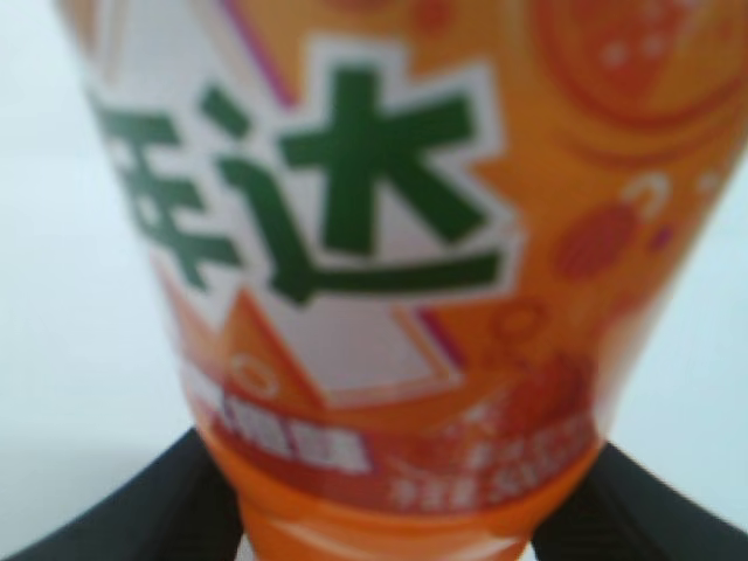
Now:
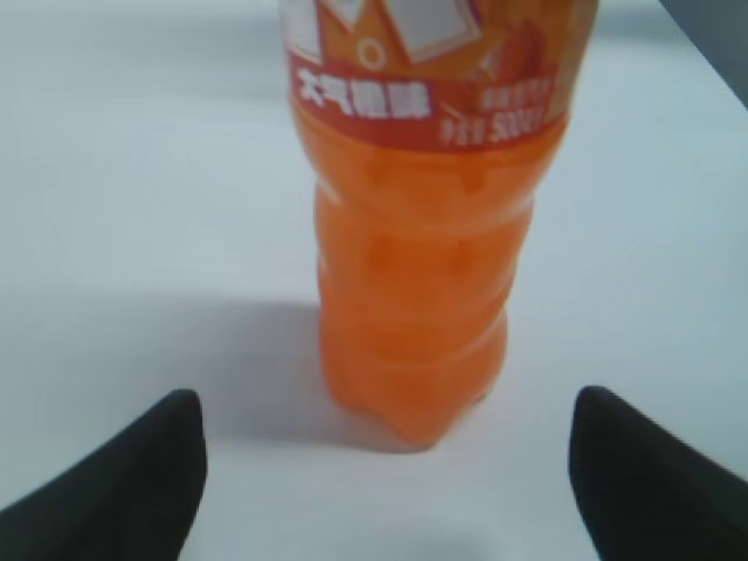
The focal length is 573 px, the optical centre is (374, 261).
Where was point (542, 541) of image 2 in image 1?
out of view
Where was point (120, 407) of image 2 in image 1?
out of view
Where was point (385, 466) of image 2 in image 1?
out of view
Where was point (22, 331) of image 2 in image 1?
out of view
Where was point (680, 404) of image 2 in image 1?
out of view
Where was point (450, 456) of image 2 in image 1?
out of view
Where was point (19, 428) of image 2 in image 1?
out of view
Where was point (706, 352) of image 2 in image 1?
out of view
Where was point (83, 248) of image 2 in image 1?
out of view
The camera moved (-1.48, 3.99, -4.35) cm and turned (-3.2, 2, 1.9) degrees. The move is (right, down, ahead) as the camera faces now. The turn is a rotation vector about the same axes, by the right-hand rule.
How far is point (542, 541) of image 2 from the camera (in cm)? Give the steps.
Same point in image 1: out of view, so can't triangulate
Depth by eye ≈ 15.4 cm
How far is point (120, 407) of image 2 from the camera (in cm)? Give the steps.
Same point in image 1: out of view, so can't triangulate
Depth by eye ≈ 18.0 cm
